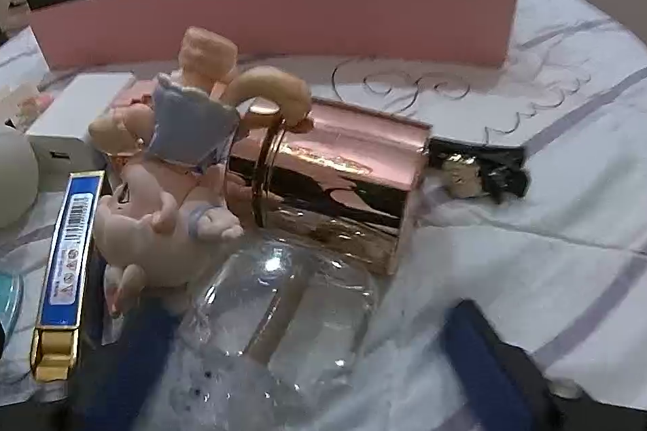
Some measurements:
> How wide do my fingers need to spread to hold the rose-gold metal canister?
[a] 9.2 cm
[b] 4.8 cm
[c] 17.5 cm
b
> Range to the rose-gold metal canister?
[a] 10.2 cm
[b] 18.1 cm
a
